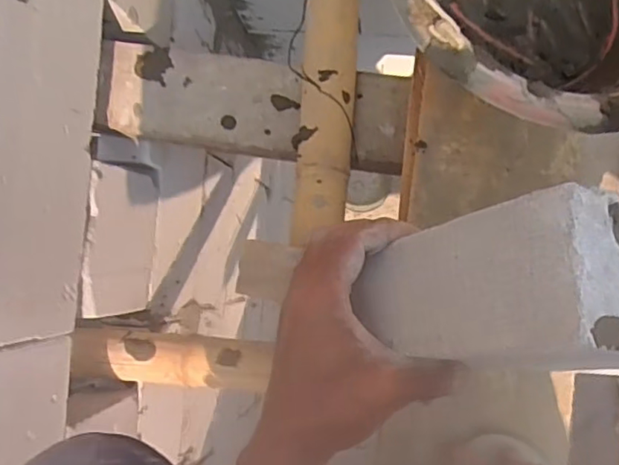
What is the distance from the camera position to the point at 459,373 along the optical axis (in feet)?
1.791

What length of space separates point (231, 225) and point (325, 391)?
0.982 metres

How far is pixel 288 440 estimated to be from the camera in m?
0.345

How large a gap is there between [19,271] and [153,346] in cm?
27.6

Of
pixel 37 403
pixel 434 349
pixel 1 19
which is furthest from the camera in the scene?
pixel 37 403

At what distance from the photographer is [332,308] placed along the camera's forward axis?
0.356 meters

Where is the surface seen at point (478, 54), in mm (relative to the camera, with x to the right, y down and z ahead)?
(109, -115, 379)

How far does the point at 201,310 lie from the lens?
1.147m

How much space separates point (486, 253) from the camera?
1.002 ft

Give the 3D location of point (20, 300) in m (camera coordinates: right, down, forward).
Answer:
(-0.273, 0.064, 0.579)

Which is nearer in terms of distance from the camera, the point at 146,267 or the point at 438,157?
the point at 438,157

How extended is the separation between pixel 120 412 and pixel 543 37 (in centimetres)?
69.0

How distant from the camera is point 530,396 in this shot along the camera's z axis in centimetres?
54.1

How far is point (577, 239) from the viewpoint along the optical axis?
0.256m

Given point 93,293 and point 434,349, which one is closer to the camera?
point 434,349

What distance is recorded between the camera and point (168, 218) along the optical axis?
937 mm

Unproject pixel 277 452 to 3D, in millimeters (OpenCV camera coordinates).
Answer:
(-18, 126, 342)

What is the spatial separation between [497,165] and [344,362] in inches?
11.76

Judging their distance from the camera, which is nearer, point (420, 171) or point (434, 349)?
point (434, 349)

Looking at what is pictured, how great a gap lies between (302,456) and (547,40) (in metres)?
0.447

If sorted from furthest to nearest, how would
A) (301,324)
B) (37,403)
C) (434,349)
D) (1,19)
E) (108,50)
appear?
(108,50)
(37,403)
(1,19)
(301,324)
(434,349)

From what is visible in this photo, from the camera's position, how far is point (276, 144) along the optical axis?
74.4 cm

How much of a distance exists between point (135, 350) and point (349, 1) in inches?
20.55
